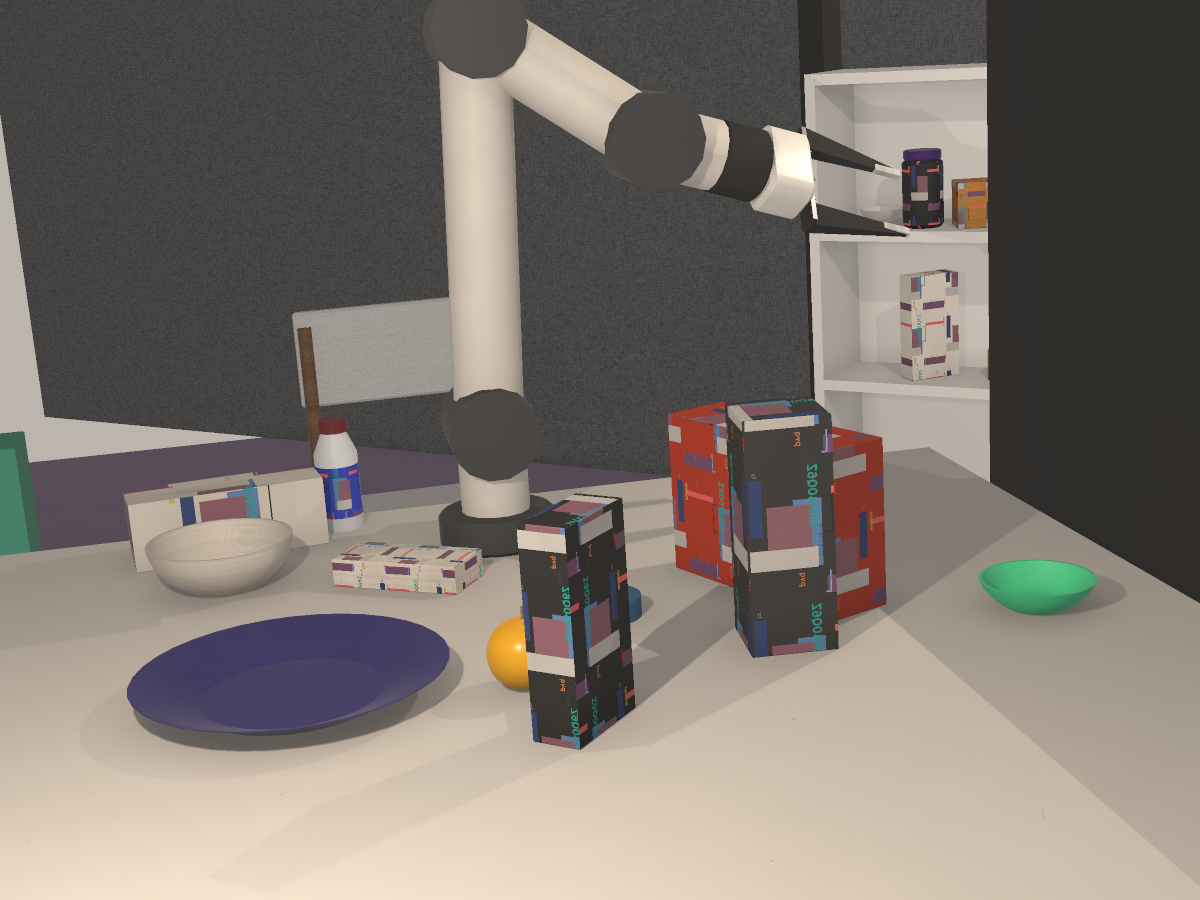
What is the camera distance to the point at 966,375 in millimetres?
2813

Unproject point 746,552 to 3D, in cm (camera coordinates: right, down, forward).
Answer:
(11.8, 8.3, 137.5)

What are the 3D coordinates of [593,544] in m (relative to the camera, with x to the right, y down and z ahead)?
(-0.005, 0.068, 1.233)

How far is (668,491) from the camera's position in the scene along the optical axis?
1.898 metres

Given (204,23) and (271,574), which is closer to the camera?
(271,574)

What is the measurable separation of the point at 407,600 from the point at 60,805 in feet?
1.476

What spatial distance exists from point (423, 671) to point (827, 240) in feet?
5.243

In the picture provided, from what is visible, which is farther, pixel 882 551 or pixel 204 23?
pixel 204 23

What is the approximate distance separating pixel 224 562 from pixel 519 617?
0.371 meters

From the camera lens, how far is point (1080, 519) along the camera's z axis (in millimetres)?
1831

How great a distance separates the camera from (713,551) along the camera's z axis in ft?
5.180

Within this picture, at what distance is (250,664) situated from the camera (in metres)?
1.435

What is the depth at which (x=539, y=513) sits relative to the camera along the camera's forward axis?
4.058 ft

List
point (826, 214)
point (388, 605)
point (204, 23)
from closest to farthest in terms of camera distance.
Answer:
point (388, 605) → point (826, 214) → point (204, 23)

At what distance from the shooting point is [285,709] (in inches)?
52.69

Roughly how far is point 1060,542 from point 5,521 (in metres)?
3.432

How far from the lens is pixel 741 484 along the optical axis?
1.370m
